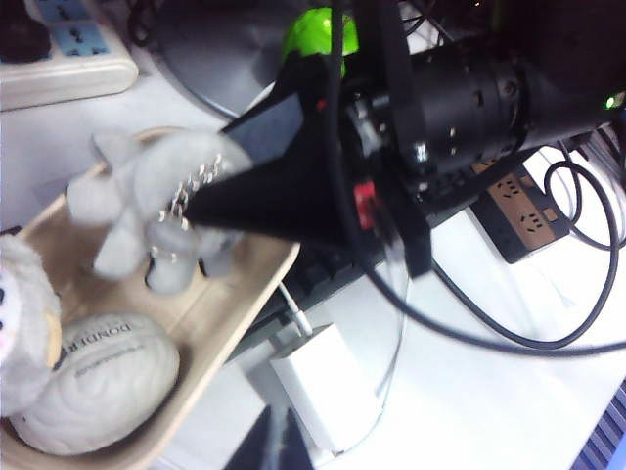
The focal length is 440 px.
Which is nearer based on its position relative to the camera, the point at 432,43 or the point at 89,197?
the point at 89,197

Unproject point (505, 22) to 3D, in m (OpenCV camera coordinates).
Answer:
(0.077, -0.090, 0.188)

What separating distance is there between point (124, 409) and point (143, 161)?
0.356ft

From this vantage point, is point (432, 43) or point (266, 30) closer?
point (266, 30)

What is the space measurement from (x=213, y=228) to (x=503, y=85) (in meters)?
0.137

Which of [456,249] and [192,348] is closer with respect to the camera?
[192,348]

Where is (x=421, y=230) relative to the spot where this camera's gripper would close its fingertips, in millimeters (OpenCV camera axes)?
(43, -40, 55)

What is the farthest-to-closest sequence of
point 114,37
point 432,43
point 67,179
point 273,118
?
point 432,43 → point 114,37 → point 67,179 → point 273,118

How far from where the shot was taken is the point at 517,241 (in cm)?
44.1

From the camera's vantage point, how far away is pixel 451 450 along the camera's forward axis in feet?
1.103

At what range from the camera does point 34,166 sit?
316 millimetres

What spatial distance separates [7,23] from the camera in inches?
11.66

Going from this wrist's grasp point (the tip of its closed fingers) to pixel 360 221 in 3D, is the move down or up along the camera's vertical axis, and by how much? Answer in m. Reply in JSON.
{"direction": "up", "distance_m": 0.043}

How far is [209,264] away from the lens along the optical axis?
0.748 feet

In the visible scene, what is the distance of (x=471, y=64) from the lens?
0.184m

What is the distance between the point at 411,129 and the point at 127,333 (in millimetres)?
159

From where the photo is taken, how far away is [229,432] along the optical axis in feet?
0.925

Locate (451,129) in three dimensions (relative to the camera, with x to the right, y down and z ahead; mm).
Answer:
(54, -44, 185)

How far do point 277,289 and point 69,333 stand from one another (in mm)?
132

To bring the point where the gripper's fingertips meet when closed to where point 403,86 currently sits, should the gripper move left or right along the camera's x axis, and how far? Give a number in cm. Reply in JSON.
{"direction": "right", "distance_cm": 4.1}

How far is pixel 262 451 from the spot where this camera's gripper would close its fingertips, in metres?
0.013

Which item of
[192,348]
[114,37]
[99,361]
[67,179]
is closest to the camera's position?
[99,361]

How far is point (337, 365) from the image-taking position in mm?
288

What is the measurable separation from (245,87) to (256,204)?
26.6 cm

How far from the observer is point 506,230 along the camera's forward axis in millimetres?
449

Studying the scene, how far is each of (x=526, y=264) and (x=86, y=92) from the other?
44.0 cm

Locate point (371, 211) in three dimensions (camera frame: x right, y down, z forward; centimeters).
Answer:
(1.9, -0.9, 16.7)
